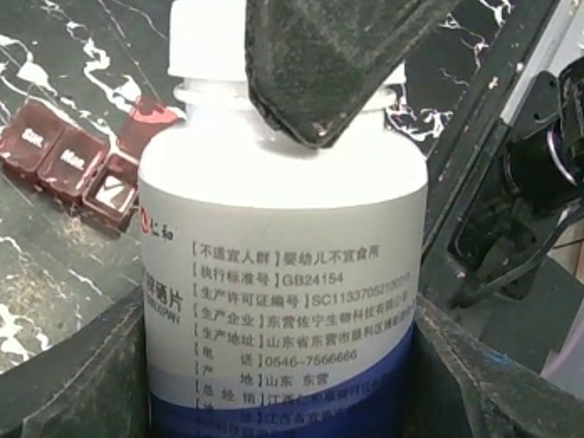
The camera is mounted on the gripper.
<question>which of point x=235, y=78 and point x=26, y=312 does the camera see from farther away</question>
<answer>point x=26, y=312</answer>
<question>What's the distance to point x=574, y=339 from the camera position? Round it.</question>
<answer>about 20 inches</answer>
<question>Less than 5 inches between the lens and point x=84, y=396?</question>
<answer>yes</answer>
